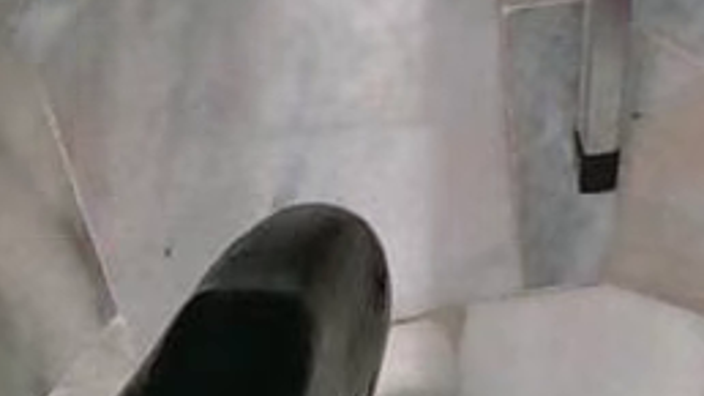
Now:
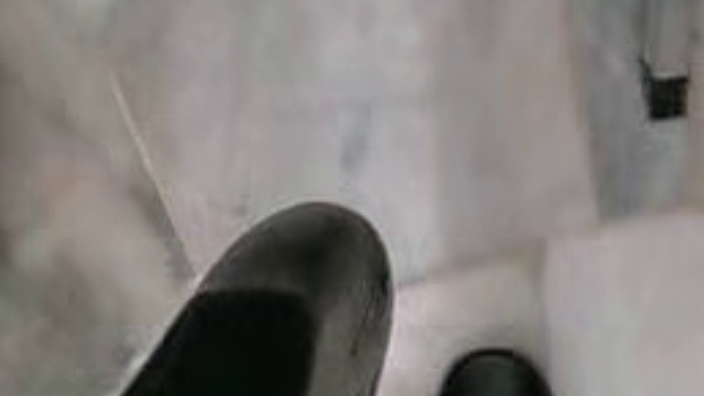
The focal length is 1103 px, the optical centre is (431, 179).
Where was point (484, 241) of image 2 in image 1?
[405, 301]
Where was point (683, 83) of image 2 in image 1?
[615, 157]
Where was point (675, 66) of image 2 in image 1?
[607, 139]
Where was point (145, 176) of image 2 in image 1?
[76, 210]
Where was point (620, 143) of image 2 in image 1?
[549, 212]
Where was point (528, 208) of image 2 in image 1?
[451, 272]
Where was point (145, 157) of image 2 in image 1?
[77, 192]
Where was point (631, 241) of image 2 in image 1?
[552, 312]
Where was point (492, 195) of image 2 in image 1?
[417, 255]
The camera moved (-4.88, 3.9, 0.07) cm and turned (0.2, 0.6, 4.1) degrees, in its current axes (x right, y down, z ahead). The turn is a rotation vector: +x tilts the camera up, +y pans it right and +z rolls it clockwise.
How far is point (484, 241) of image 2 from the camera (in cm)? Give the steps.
Match in image 1: (405, 301)
Lens distortion: small
With the camera's turn undone = (405, 301) rotated by (-0.2, -0.6, -4.1) degrees = (402, 307)
Shift in x = 402 - 484 = -82 px
Pixels from centre = 402 - 431 = -29 px
Depth = (focal length × move right - pixels from centre × move ahead) / shift = (1103 × (-4.88) - (-29) × 0.07) / (-82) = (-5382.64 - (-2.03)) / (-82) = -5380.61 / (-82) = 65.6 cm
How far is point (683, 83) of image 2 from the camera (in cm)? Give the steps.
Match in image 1: (615, 157)
Lens distortion: small
With the camera's turn undone = (615, 157) rotated by (-0.2, -0.6, -4.1) degrees = (601, 148)
Shift in x = 601 - 683 = -82 px
Pixels from centre = 601 - 431 = 170 px
Depth = (focal length × move right - pixels from centre × move ahead) / shift = (1103 × (-4.88) - 170 × 0.07) / (-82) = (-5382.64 - 11.9) / (-82) = -5394.54 / (-82) = 65.8 cm
